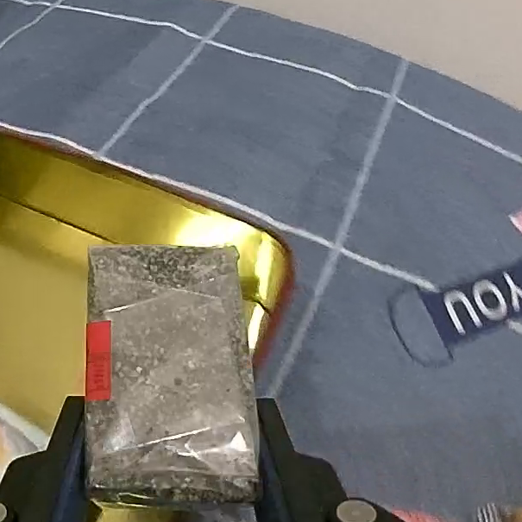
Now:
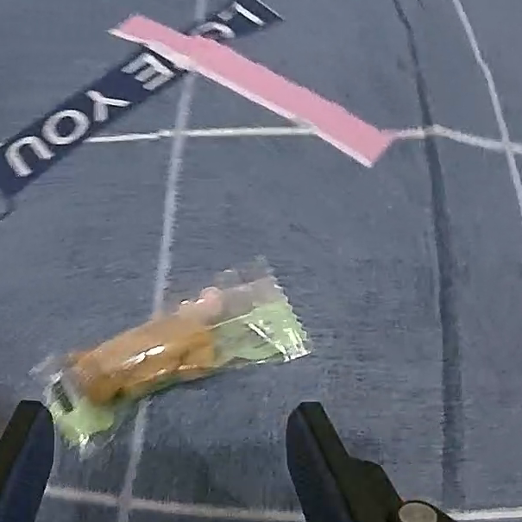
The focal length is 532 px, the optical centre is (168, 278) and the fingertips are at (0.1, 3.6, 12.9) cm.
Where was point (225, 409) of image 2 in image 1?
out of view
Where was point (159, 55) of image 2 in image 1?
out of view
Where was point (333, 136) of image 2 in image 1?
out of view
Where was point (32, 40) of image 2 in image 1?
[445, 186]
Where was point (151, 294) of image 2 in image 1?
out of view
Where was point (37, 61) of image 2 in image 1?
[451, 211]
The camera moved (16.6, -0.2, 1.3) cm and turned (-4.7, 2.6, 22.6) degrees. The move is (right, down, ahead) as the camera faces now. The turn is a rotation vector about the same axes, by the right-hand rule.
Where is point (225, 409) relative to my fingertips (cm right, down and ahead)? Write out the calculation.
Same point in image 1: out of view, so can't triangulate
Depth ≈ 14.2 cm
Right of the camera = (x - centre x) * depth / focal length = (225 - 168) * 14.2 / 532 = 1.5 cm
Down from the camera = (y - centre y) * depth / focal length = (409 - 278) * 14.2 / 532 = 3.5 cm
Offset = (right, down, depth) - fingertips = (1.5, 3.5, 14.2) - (0.1, 3.6, 12.9) = (1.4, -0.1, 1.3) cm
Would the fingertips close on that exact spot? maybe
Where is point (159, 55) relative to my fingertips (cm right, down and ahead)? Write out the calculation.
Same point in image 1: out of view, so can't triangulate
Depth ≈ 20.9 cm
Right of the camera ≈ -0.4 cm
Down from the camera ≈ -9.3 cm
Offset = (right, down, depth) - fingertips = (-0.4, -9.3, 20.9) - (0.1, 3.6, 12.9) = (-0.5, -12.9, 8.0) cm
Would the fingertips close on that exact spot? no
